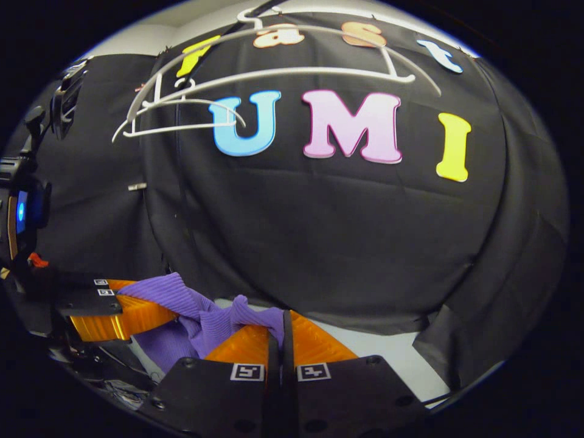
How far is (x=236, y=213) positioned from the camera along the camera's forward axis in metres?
0.772

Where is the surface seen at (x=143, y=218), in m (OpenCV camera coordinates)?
(-0.813, -0.008, 0.842)

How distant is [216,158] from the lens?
2.332 feet

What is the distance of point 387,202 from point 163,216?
3.510 feet

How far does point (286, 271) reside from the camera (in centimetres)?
79.7

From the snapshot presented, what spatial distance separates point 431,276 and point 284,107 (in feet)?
3.173

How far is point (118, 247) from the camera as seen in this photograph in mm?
685

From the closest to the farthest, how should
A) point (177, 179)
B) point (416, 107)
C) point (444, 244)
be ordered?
point (416, 107) → point (444, 244) → point (177, 179)

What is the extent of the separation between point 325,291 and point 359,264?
8.11 inches

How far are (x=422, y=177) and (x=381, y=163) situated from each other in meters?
0.165

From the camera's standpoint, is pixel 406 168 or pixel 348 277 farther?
pixel 348 277

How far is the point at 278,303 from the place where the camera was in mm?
898

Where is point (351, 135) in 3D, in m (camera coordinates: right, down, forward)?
(0.205, -0.317, 0.582)

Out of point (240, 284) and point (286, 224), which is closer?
point (286, 224)

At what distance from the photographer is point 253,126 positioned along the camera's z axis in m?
0.638

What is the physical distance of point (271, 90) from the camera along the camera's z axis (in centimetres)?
57.2

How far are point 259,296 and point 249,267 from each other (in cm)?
21.2

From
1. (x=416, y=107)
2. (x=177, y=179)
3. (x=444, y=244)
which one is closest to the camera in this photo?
(x=416, y=107)

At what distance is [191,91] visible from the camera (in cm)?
14.5

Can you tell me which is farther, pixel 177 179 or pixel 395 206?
pixel 177 179

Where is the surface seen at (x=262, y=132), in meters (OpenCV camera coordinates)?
(-0.103, -0.361, 0.643)

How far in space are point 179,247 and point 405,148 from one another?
4.034 feet

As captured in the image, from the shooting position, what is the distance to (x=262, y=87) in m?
0.571
